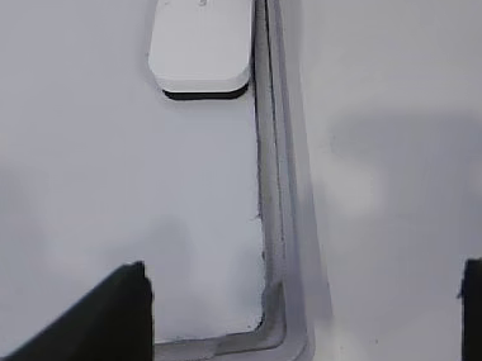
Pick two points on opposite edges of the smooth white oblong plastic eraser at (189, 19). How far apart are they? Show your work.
Actual span ≈ 6.2 cm
Edges: (154, 18), (253, 23)
Span in pixels = sqrt((253 - 154)^2 + (23 - 18)^2) = 99 px
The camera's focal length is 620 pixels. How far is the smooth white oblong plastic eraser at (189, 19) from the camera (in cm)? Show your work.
Distance = focal length * actual span / span in pixels = 620 * 6.2 / 99 = 38.8 cm
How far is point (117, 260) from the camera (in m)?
0.322
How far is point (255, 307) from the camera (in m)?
0.307
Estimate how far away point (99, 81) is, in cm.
39.4
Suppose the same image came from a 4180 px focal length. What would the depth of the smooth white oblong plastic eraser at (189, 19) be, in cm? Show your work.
Distance = focal length * actual span / span in pixels = 4180 * 6.2 / 99 = 261.8 cm
